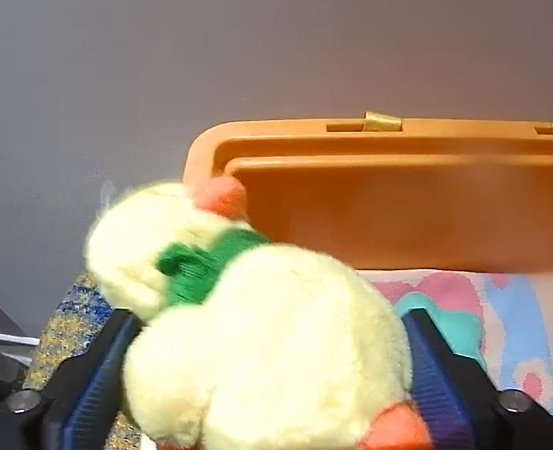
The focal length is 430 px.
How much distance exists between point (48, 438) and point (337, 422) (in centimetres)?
6.3

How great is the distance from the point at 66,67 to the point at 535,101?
362 mm

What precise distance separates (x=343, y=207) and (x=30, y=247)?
0.400 m

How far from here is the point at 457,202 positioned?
0.237 meters

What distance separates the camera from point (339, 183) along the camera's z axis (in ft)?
0.746

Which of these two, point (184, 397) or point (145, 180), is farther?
point (145, 180)

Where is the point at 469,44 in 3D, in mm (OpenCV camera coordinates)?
(134, -122, 258)

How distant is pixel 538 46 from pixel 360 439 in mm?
294

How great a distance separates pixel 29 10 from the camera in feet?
0.778

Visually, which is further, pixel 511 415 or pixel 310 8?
pixel 310 8

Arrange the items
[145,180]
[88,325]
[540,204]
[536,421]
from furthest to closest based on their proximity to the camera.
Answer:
[145,180], [88,325], [540,204], [536,421]

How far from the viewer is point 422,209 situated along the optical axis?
24.2 cm

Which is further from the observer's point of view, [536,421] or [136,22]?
[136,22]

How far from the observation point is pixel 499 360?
0.255 meters

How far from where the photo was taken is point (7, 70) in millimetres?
273

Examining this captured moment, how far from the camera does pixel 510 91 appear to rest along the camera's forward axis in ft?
0.938

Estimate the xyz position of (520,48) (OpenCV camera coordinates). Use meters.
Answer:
(0.176, -0.124, 0.256)

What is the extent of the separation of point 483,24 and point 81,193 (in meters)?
0.368

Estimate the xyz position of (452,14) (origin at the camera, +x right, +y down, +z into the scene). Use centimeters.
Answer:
(11.7, -13.6, 24.3)

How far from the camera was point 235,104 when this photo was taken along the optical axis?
304 millimetres

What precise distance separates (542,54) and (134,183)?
13.81 inches

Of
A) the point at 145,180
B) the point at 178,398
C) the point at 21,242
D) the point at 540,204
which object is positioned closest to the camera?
the point at 178,398

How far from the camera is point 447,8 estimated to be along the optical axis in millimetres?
240
